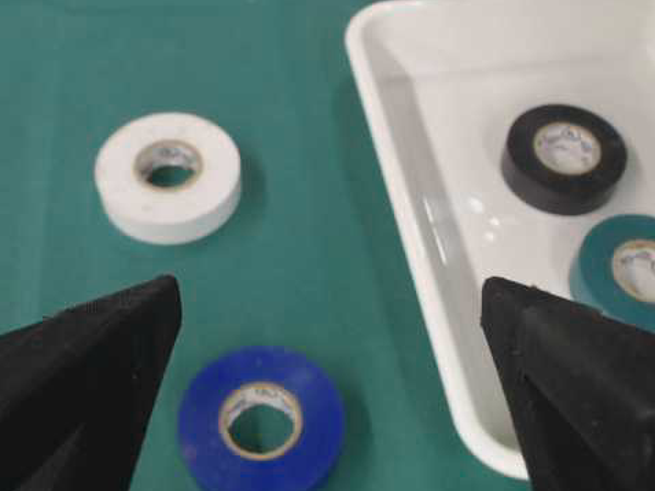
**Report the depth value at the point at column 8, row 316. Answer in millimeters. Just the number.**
442

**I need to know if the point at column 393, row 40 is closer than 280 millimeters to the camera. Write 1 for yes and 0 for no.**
0

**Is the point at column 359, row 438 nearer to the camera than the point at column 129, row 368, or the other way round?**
point at column 129, row 368

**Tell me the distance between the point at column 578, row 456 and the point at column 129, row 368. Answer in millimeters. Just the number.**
65

